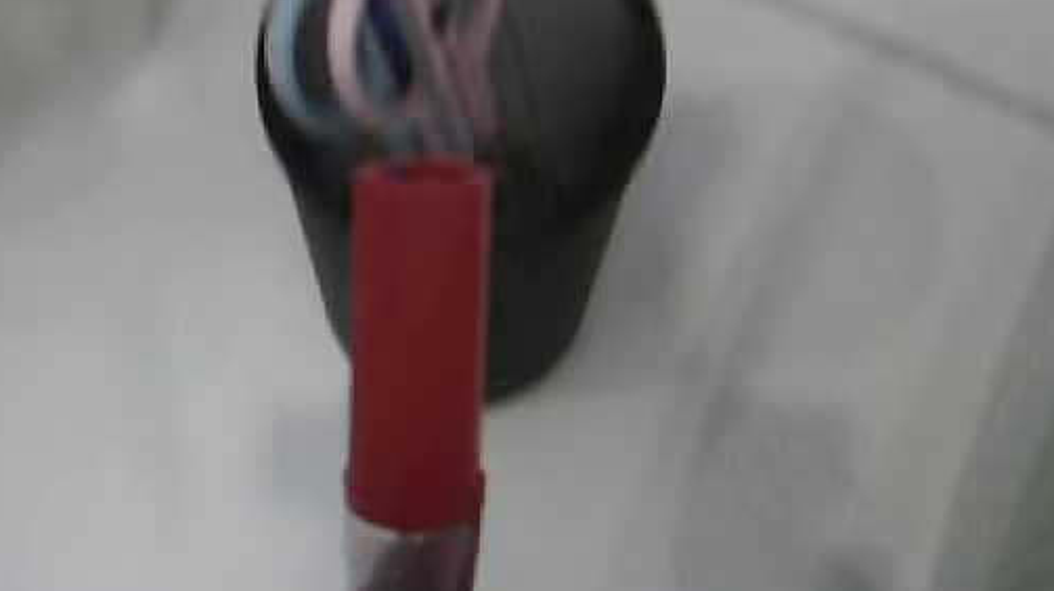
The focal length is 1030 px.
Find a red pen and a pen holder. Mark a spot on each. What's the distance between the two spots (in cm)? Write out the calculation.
Red pen: pixel (422, 212), depth ~ 8.7 cm
Pen holder: pixel (596, 51), depth ~ 21.5 cm
Gap across the image ~ 7.3 cm
Depth gap = 21.5 - 8.7 = 12.8 cm
Straight-line distance = sqrt(gap across the image**2 + depth gap**2) = sqrt(7.3**2 + 12.8**2) = 14.7 cm
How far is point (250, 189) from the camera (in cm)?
31.8
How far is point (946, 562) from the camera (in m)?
0.283
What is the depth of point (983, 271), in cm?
30.1
